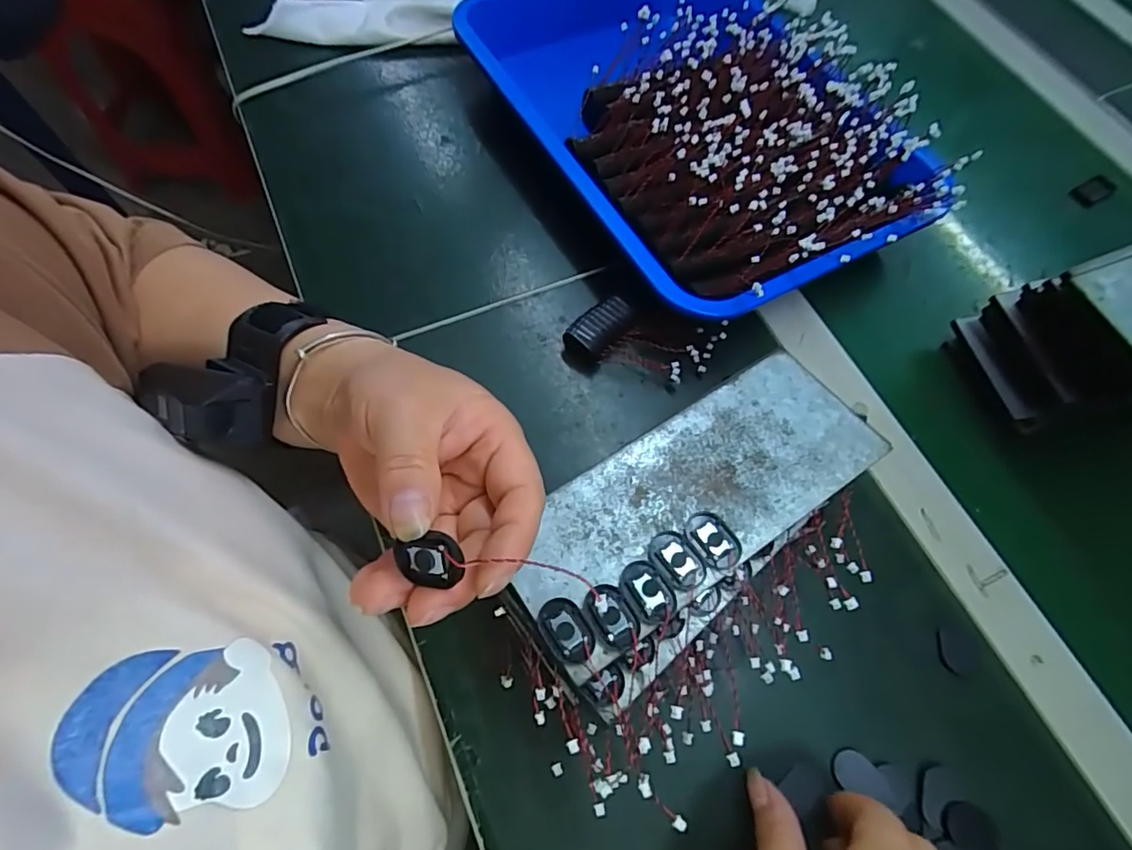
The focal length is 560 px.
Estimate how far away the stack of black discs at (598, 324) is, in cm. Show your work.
Edge pixels: (625, 301), (576, 350)
Physical span ≈ 4.7 cm
Span in the image = √((625 − 576)² + (350 − 301)²) = 69 px
Depth = focal length × physical span / span in the image = 560 × 4.7 / 69 = 38.1 cm
